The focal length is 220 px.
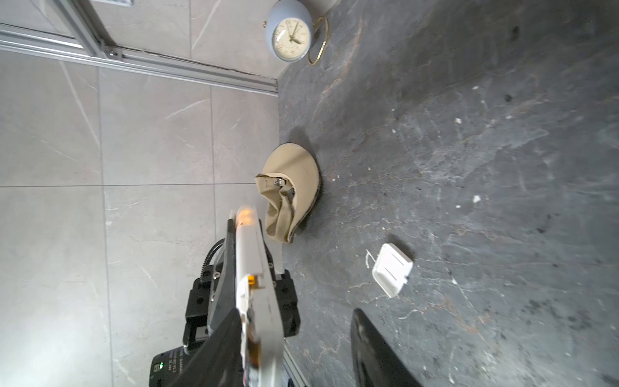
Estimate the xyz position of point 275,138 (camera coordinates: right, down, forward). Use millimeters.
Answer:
(-68, -172, 709)

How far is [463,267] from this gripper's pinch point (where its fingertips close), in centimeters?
19.3

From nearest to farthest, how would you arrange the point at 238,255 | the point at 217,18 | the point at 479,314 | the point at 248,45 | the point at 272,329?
the point at 272,329, the point at 238,255, the point at 479,314, the point at 217,18, the point at 248,45

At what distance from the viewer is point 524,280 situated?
166 mm

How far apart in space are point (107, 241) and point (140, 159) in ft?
0.665

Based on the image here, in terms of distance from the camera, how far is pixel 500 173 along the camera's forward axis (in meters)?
0.177

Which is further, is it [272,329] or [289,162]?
[289,162]

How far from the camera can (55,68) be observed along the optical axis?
0.483m

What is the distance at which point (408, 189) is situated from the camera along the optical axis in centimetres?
25.2

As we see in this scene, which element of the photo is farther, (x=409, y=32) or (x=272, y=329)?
(x=409, y=32)

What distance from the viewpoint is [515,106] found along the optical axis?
6.59 inches

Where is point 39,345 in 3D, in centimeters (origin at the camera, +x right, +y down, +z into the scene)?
(-57.0, 31.4, 47.9)

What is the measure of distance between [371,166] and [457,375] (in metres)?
0.229

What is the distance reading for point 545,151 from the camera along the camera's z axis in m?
0.154

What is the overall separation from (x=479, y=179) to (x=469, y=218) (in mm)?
34

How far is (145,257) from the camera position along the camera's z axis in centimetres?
56.1

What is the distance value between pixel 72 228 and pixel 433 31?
0.749 metres

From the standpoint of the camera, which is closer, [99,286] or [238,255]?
[238,255]

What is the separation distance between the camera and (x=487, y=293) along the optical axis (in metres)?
0.187

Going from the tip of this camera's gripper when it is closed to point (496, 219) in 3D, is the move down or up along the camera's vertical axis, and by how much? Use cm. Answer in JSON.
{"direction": "up", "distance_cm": 3.1}

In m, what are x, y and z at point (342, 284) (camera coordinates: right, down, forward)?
(0.080, 0.146, 0.373)

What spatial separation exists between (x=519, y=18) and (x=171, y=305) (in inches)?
30.51

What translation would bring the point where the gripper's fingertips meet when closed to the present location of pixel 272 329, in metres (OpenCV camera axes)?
(-0.008, -0.002, -0.011)

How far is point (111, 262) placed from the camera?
53.0cm

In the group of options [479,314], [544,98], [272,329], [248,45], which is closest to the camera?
[272,329]

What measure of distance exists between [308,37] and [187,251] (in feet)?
1.856

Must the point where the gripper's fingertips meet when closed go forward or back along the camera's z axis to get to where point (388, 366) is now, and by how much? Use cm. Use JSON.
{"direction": "back", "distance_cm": 3.3}
